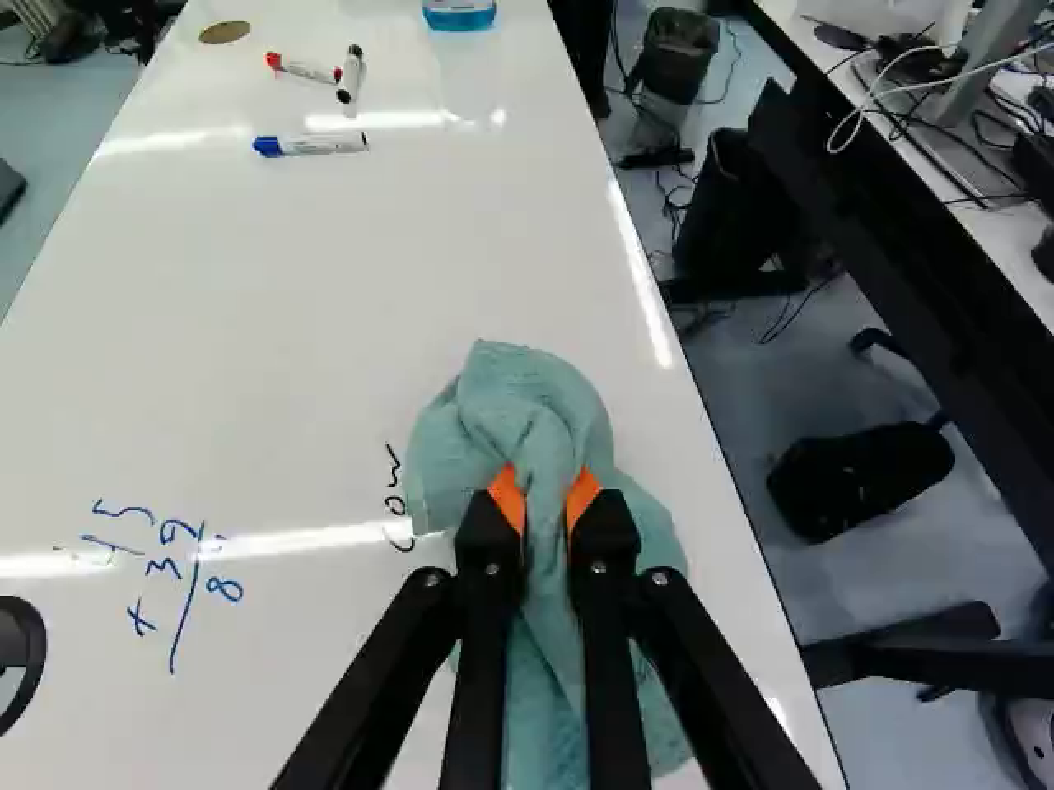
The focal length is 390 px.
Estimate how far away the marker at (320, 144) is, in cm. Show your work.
Real span ≈ 12.3 cm
Opposite edges: (252, 148), (366, 142)
Span in the image = √((366 - 252)² + (148 - 142)²) = 114 px
Distance = focal length · real span / span in the image = 390 · 12.3 / 114 = 42.1 cm
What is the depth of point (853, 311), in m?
1.390
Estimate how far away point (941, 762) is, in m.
0.816
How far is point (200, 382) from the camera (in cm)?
31.1
